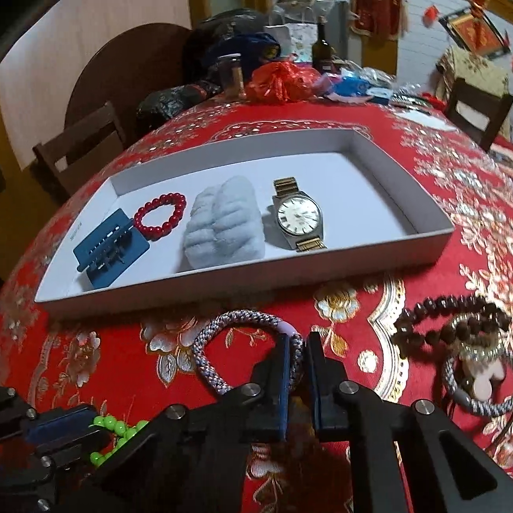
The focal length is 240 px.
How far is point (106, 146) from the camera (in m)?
0.631
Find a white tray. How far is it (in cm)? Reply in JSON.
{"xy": [428, 253], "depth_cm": 15.0}
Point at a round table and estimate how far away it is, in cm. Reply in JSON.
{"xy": [468, 245], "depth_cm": 17.5}
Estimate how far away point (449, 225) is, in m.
0.142
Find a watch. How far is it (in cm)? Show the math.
Pixel: (300, 215)
Edge pixels: (275, 218), (321, 210)
Size in the image = sqrt((321 - 275)^2 + (218 - 210)^2) = 47 px
Physical size ≈ 3.5 cm
Distance = focal length * physical size / size in the image = 240 * 3.5 / 47 = 17.9 cm
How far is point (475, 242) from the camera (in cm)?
17.8
